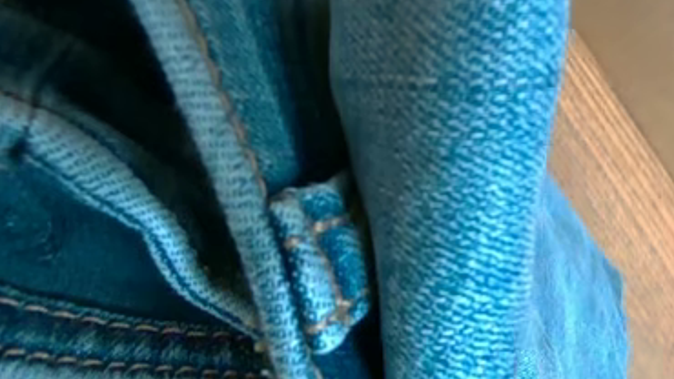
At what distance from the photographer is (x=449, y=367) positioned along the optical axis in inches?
2.58

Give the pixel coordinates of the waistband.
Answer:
(237, 166)

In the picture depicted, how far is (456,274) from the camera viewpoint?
6.5 centimetres

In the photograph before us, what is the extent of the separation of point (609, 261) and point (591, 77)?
0.420ft

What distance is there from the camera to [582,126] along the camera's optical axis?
386 mm

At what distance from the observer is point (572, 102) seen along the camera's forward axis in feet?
1.266

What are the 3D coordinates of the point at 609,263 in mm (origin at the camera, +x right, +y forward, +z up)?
(185, 381, -51)

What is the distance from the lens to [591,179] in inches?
15.10

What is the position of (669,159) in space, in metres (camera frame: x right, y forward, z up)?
(0.234, 0.387, 0.021)

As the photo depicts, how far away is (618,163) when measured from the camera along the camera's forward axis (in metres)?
0.390

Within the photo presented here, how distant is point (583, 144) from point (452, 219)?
35.8cm

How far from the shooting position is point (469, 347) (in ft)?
0.214

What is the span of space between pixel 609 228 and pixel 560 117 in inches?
3.31

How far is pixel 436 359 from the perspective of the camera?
6.6cm
